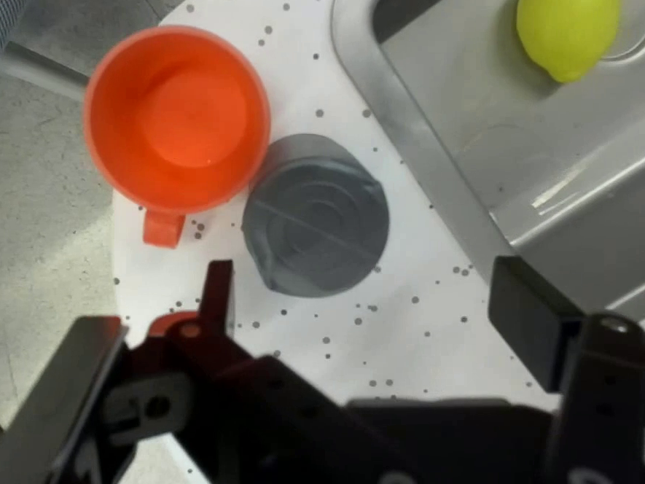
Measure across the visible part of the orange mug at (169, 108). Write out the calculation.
Actual size ≈ 5.8 cm
Endpoints: (125, 40), (228, 200)
Apparent size = √((228 − 125)² + (200 − 40)²) = 190 px
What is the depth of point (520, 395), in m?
0.234
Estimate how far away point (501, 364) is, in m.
0.232
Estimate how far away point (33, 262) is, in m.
0.804
